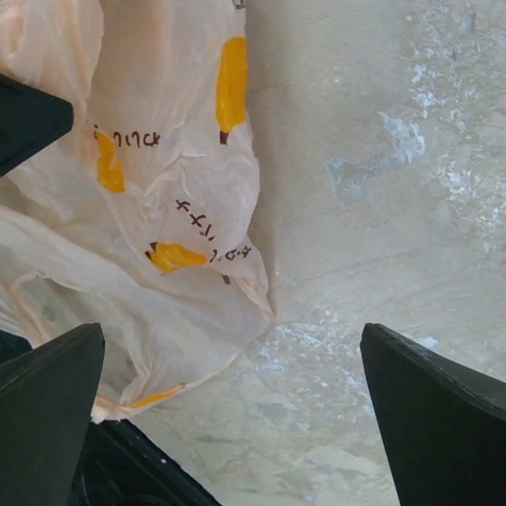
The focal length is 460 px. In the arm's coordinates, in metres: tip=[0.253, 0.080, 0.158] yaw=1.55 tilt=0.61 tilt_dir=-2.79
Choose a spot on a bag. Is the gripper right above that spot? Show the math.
Bag: at (101, 239)
Going straight down, the gripper lands at: (291, 240)
Offset right in the picture ≈ -0.112 m
Offset up in the picture ≈ 0.002 m
Picture right, in the arm's axes = (cos(yaw), sin(yaw)) = (cos(1.55), sin(1.55)) = (0.021, 1.000)
Picture up, in the arm's axes = (-sin(yaw), cos(yaw)) = (-1.000, 0.021)
Move = offset right × picture right + offset up × picture up = -0.112 × (0.021, 1.000) + 0.002 × (-1.000, 0.021) = (-0.004, -0.112) m
Target = tip + move = (0.253, 0.080) + (-0.004, -0.112) = (0.249, -0.032) m
Distance to move = √((-0.004)² + (-0.112)²) = 0.112 m
Lined up (within 0.02 m)? 0.112 ≥ 0.02, so no
